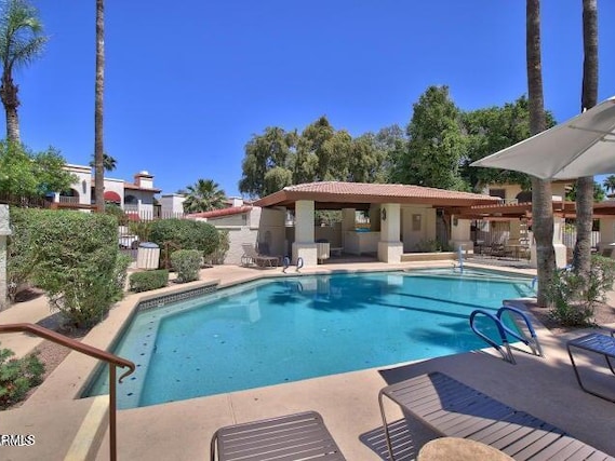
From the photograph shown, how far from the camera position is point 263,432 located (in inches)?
99.7

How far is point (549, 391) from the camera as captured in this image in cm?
417

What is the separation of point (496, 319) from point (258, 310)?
22.6 ft

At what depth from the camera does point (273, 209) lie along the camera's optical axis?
2250 centimetres

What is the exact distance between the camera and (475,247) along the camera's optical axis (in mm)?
25421

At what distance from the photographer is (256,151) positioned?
3510cm

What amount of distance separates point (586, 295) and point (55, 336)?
8.64 meters

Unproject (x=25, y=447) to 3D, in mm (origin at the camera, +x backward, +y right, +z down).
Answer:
(-2746, -2271, 1747)

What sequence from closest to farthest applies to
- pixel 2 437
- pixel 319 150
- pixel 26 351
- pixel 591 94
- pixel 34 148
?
pixel 2 437, pixel 26 351, pixel 591 94, pixel 34 148, pixel 319 150

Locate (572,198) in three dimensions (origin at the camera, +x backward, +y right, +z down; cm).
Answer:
(-3541, 2672, -329)

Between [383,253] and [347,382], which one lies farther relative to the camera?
[383,253]

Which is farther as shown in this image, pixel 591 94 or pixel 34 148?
pixel 34 148

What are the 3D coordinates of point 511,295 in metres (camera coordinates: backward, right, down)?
(-12.47, 7.28, 2.31)

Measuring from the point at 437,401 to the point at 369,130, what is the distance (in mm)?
40478

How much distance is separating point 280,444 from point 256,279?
12.3 metres

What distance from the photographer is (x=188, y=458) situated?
2.89 meters

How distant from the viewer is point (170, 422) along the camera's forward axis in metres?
3.45

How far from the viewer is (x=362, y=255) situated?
76.0ft

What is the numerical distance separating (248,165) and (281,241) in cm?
1525

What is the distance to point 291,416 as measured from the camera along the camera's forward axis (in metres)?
2.72

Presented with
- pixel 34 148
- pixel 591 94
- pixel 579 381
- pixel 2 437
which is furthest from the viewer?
pixel 34 148

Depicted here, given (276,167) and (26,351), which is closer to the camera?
(26,351)

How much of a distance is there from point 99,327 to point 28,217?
4.01 meters
